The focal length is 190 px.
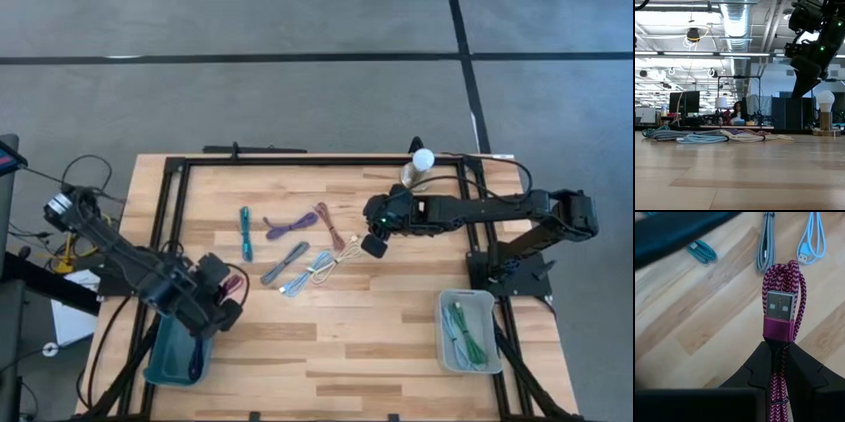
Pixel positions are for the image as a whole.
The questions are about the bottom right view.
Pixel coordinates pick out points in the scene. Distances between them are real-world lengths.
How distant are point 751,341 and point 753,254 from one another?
0.125m

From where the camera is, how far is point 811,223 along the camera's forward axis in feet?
0.874

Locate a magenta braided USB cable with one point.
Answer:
(780, 307)

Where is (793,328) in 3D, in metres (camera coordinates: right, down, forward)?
(0.029, 0.006, 0.099)

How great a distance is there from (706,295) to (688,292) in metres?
0.026

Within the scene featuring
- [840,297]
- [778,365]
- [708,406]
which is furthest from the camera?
[840,297]

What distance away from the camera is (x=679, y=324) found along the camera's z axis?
0.278 metres

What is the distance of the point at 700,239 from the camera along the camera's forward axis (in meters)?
0.279

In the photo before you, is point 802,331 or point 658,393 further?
point 802,331

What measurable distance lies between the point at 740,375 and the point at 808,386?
0.024 meters

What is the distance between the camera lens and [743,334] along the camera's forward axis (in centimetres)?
27.2

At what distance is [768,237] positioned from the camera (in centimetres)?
26.3

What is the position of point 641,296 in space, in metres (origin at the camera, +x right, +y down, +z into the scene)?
(-0.138, -0.029, 0.282)

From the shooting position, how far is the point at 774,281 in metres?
0.101

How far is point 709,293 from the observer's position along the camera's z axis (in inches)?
10.89

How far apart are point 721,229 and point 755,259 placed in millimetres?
67

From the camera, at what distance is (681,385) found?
0.902ft

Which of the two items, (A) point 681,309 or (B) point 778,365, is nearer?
(B) point 778,365
